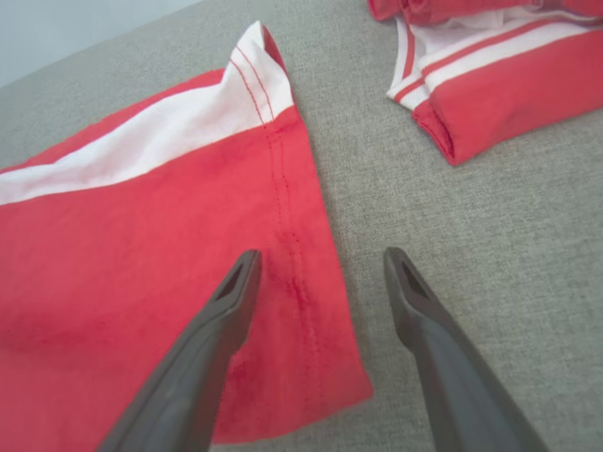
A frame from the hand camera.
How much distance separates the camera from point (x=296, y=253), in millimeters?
122 mm.
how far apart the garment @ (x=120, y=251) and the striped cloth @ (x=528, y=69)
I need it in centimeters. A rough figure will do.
19 cm.
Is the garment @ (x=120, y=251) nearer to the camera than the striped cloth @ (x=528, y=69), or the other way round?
The striped cloth.
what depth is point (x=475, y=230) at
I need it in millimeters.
105 mm.
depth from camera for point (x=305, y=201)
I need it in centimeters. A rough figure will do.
13 cm.
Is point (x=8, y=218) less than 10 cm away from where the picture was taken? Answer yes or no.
No.
